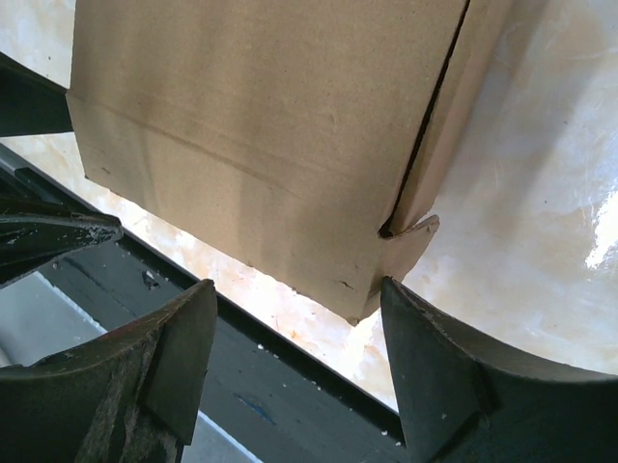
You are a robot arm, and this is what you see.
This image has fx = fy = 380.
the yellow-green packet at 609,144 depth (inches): Not visible.
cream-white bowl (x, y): Not in view.
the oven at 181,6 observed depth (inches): Oven not found.
deeper of the point at 139,176 and the paper box at 261,125: point at 139,176
